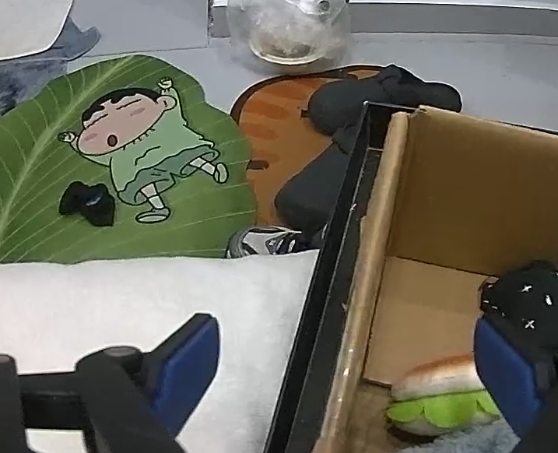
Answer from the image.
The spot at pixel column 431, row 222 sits 25.0 centimeters from the camera.
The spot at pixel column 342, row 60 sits 110.6 centimeters from the camera.
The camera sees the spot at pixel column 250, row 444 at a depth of 22.8 centimeters.
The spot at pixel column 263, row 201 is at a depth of 88.2 centimeters.
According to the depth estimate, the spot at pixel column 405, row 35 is 118.3 centimeters from the camera.
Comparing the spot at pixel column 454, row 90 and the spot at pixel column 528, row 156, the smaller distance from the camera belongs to the spot at pixel column 528, row 156.
